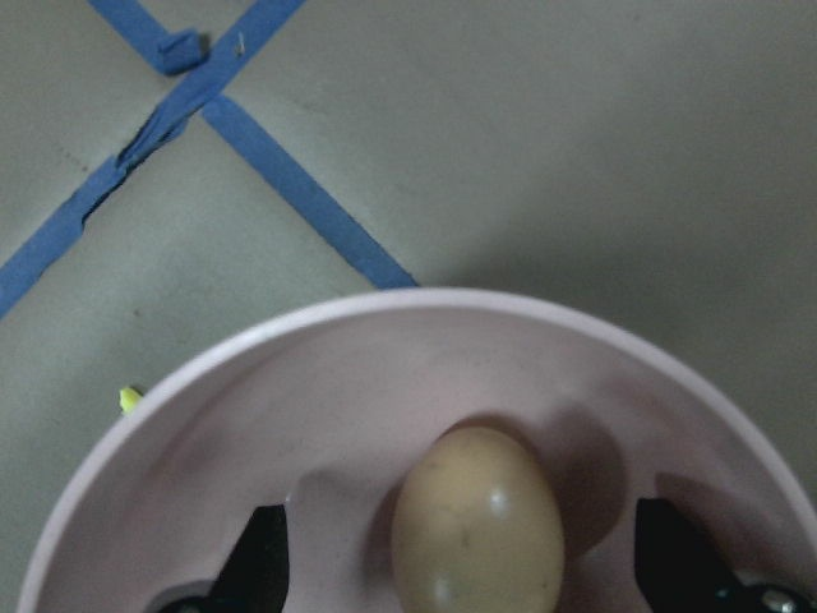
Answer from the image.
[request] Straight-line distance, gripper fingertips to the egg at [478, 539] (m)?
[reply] The egg at [478, 539] lies roughly 0.027 meters from the fingertips.
